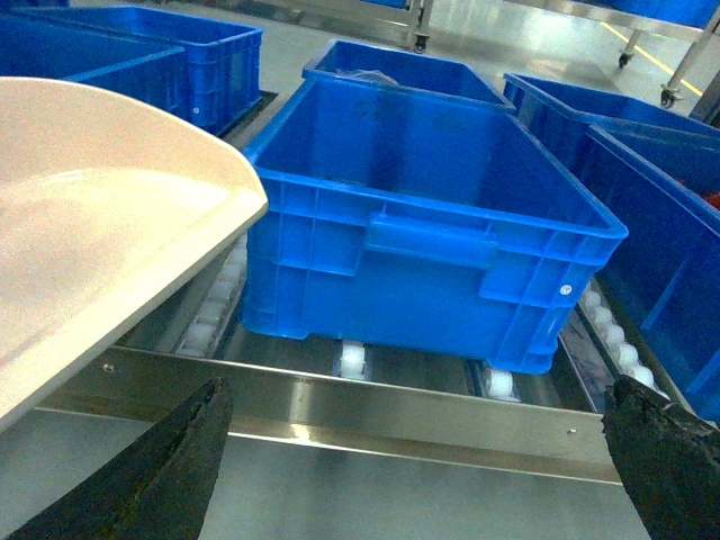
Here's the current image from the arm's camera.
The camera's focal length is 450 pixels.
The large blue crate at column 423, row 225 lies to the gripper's right.
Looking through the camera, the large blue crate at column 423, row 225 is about 35.5 cm away.
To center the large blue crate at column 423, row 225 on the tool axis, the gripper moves 3.1 cm right and 7.2 cm down.
